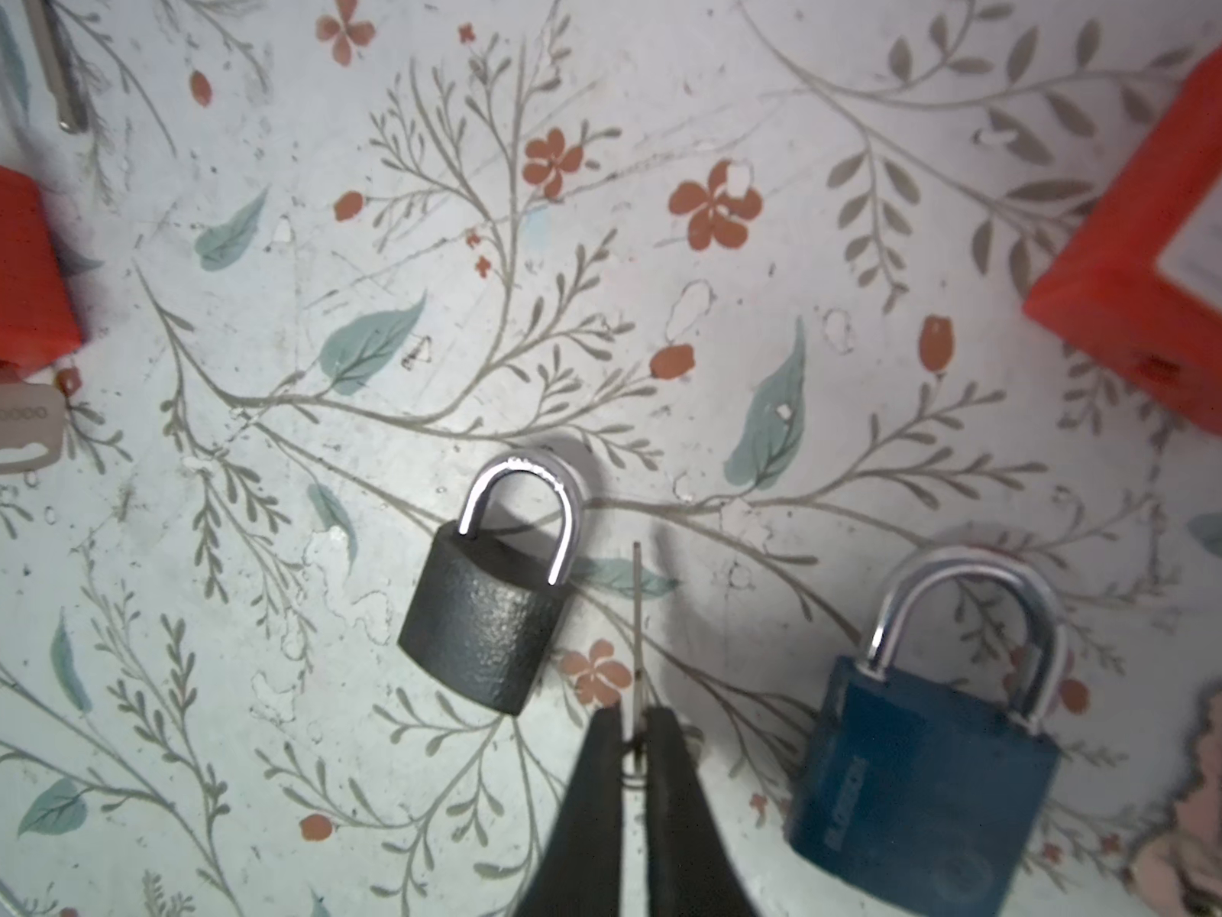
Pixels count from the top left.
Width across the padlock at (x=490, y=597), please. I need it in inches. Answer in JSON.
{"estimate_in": 1.2}

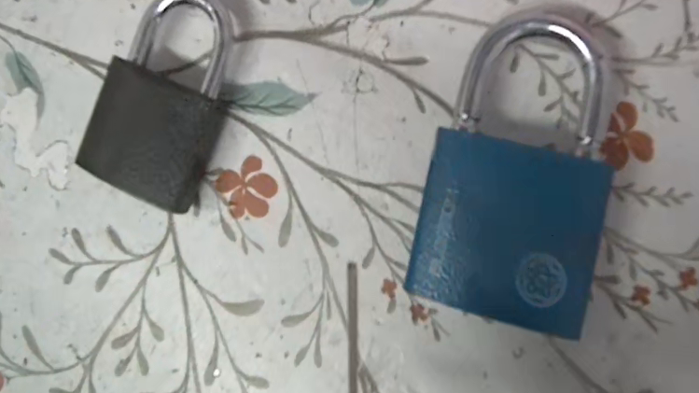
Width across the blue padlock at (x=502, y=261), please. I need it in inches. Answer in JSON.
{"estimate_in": 1.4}

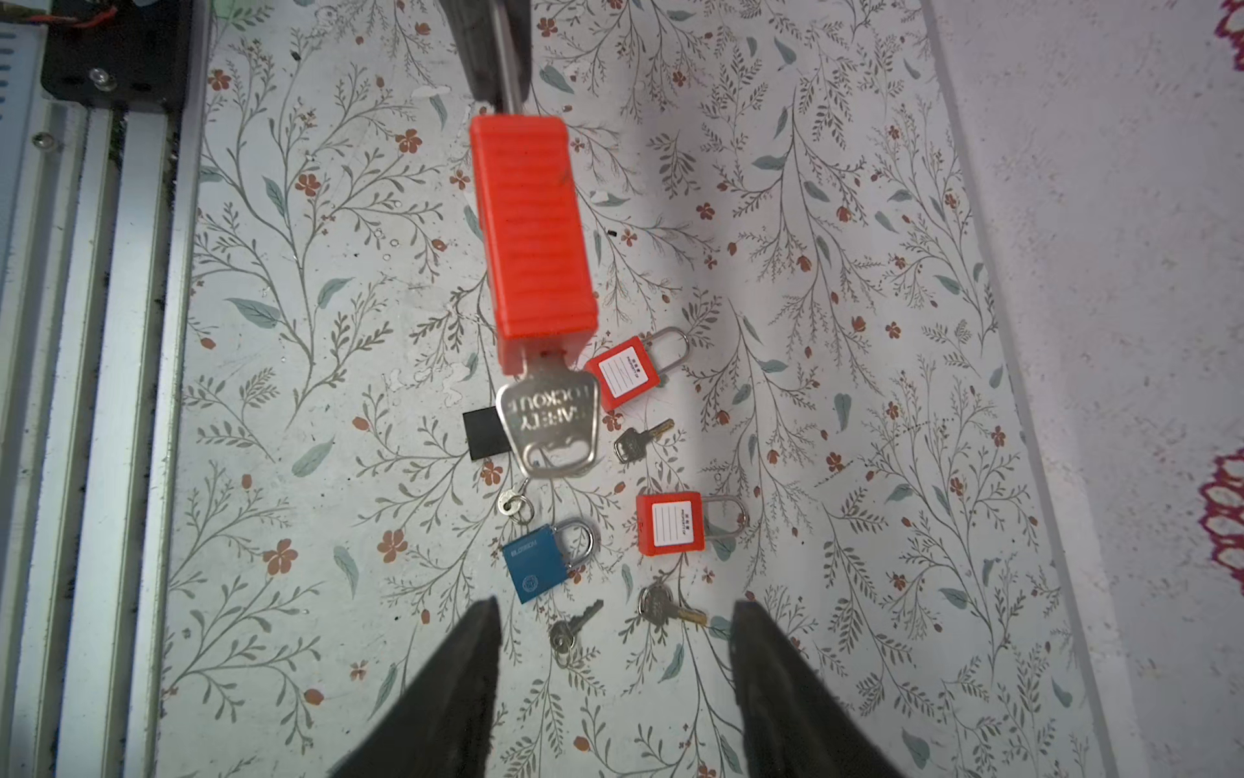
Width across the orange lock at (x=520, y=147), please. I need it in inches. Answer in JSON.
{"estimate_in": 0.8}

